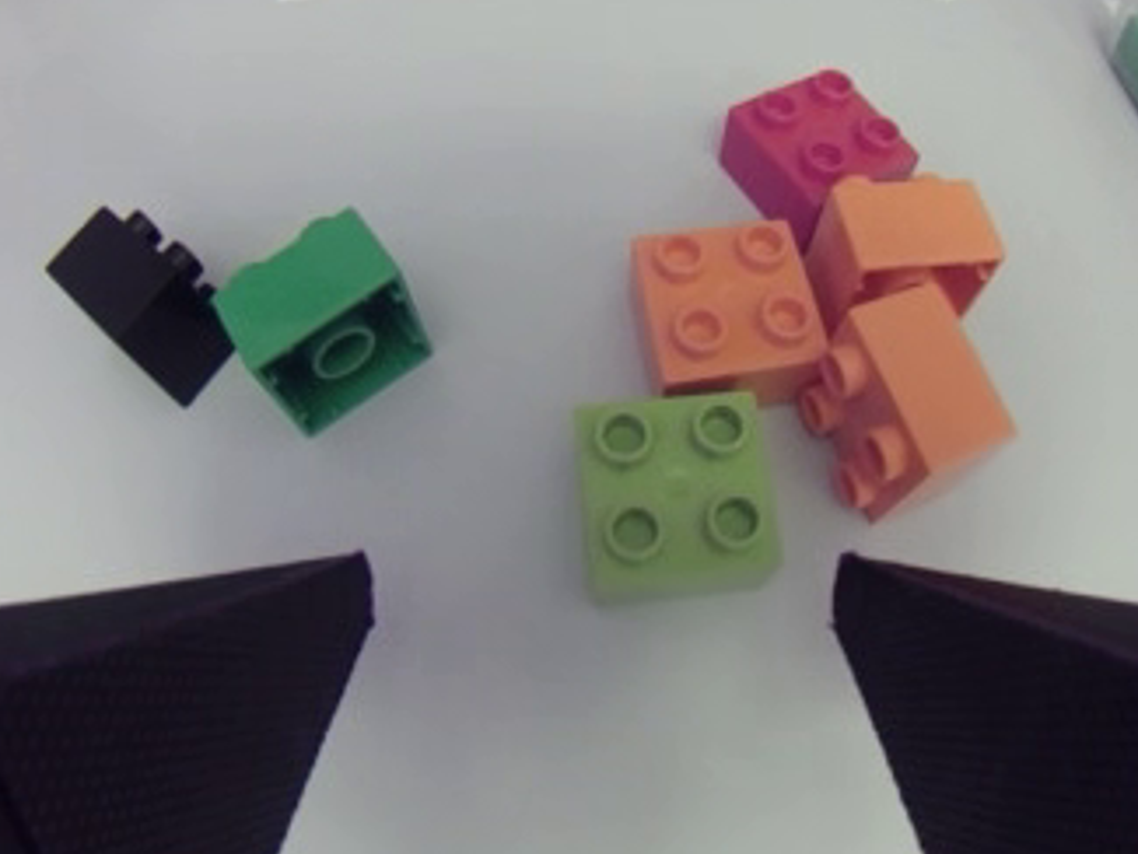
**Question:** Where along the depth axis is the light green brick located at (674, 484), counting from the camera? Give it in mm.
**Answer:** Close to 129 millimetres.

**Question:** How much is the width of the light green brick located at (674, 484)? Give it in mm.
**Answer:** That'd be about 31 millimetres.

